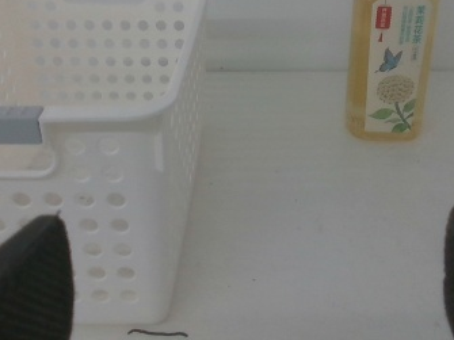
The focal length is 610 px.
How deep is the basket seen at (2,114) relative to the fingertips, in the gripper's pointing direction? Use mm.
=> The axial distance from the jaws to the basket seen at (2,114) is 136 millimeters.
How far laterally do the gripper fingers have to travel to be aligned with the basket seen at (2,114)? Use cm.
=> The lateral move that lines the hand up with the basket seen at (2,114) is 10.2 centimeters to the left.
